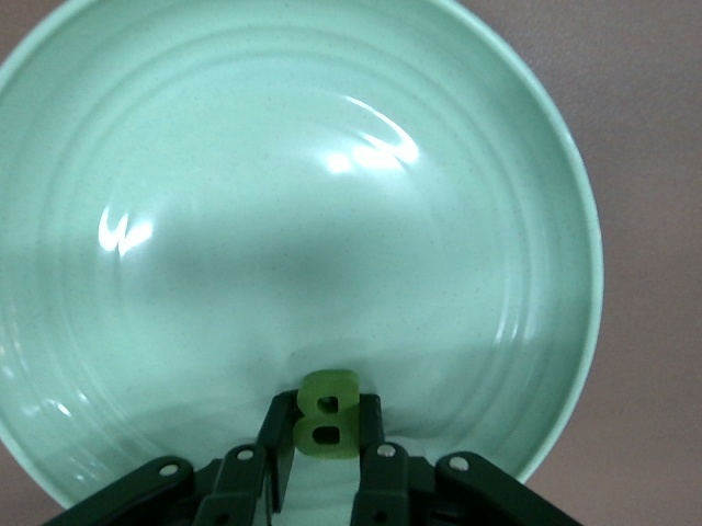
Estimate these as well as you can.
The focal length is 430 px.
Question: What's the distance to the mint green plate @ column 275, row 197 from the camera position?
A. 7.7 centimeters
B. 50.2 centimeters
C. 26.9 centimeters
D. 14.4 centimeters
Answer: D

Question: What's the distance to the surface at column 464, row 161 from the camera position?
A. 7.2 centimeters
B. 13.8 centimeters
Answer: B

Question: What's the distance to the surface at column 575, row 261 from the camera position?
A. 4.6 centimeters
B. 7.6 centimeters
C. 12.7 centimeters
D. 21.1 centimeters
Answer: C

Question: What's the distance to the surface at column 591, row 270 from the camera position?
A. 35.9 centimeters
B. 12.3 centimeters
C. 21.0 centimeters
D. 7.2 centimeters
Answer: B

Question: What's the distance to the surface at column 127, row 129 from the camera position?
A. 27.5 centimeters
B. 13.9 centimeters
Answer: B

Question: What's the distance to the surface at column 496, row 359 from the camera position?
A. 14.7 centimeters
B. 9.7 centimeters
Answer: A

